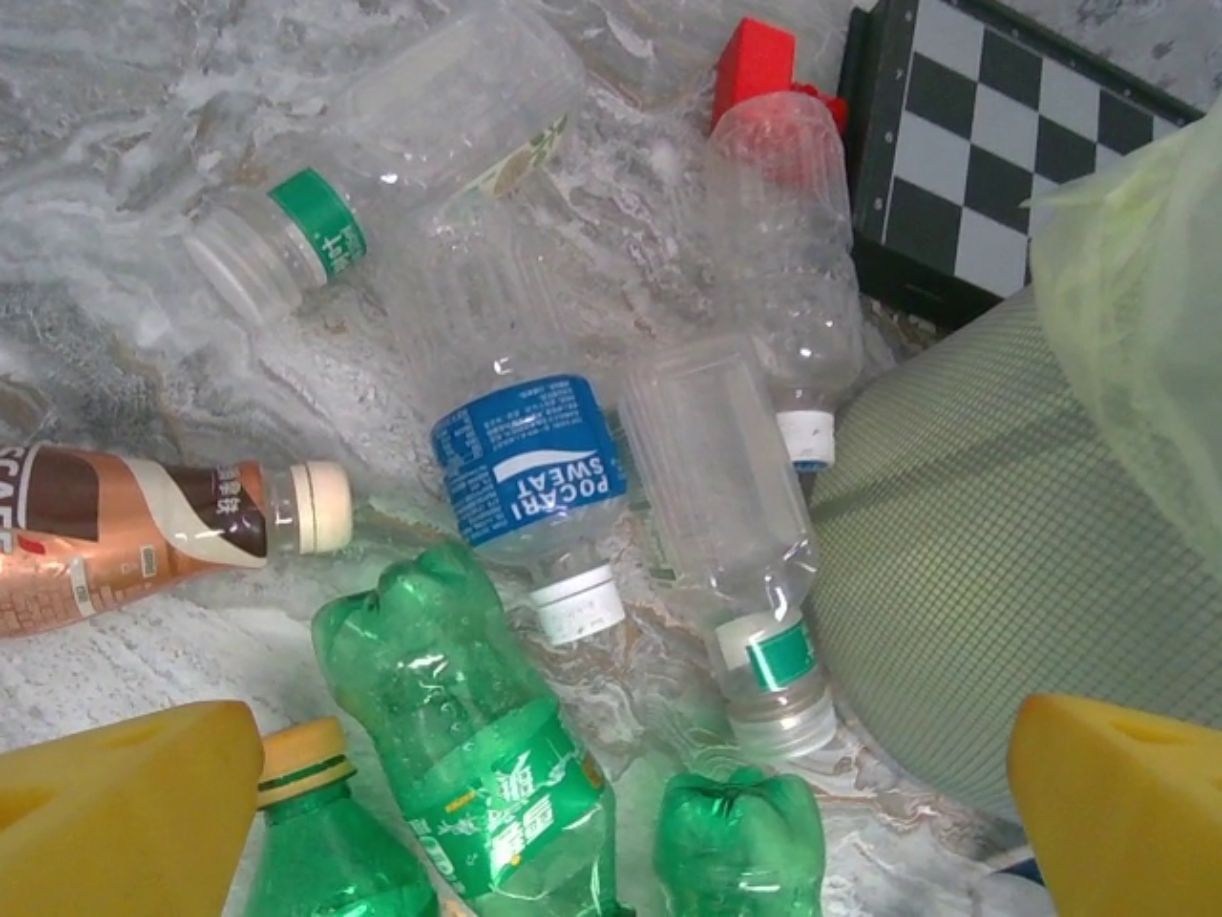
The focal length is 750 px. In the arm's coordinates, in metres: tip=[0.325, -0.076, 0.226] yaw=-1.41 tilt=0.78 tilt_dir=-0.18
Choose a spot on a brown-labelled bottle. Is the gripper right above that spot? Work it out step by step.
Brown-labelled bottle: at (134, 545)
Spot straight below the gripper: (477, 702)
Offset right in the picture ≈ -0.105 m
Offset up in the picture ≈ 0.045 m
Picture right, in the arm's axes = (cos(yaw), sin(yaw)) = (cos(-1.41), sin(-1.41)) = (0.160, -0.987)
Picture up, in the arm's axes = (-sin(yaw), cos(yaw)) = (0.987, 0.160)
Move = offset right × picture right + offset up × picture up = -0.105 × (0.160, -0.987) + 0.045 × (0.987, 0.160) = (0.028, 0.111) m
Goal = tip + move = (0.325, -0.076) + (0.028, 0.111) = (0.353, 0.035) m
Length of the move = √(0.028² + 0.111²) = 0.114 m
Lined up (within 0.02 m)? 0.114 ≥ 0.02, so no
